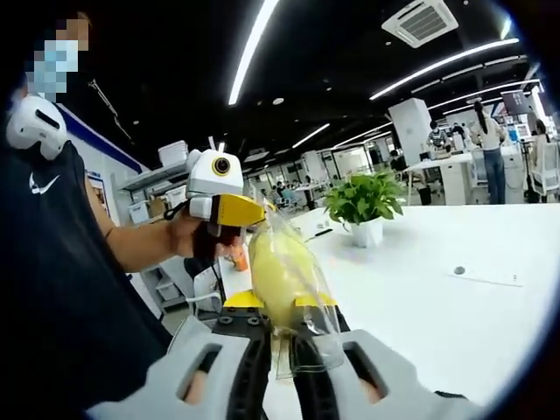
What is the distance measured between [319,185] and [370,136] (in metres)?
2.489

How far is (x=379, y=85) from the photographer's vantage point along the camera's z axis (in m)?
3.082

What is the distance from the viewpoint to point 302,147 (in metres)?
6.436

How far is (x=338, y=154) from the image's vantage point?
575.7 cm

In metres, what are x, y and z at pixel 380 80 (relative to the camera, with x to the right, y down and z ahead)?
(2.132, -2.730, 2.853)

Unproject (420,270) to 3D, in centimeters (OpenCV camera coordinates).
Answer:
(43.6, 20.2, 43.0)

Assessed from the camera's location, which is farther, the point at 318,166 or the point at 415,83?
the point at 318,166

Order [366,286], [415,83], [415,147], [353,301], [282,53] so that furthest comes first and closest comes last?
[415,147] > [415,83] > [282,53] > [366,286] > [353,301]

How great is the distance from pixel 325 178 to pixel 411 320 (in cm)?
597.3

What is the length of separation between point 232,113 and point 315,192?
3.804 metres

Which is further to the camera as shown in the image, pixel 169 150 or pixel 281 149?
pixel 281 149

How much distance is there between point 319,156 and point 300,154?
809mm

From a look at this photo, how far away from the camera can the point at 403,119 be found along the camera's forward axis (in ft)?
13.455

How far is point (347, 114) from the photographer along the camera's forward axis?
455.3 cm

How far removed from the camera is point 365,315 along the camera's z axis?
14.94 inches

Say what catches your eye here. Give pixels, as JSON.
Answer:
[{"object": "yellow block", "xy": [278, 273]}, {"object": "clear bag", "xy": [293, 289]}]

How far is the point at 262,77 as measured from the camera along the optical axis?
2408mm

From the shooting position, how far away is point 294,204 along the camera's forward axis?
20.330 ft
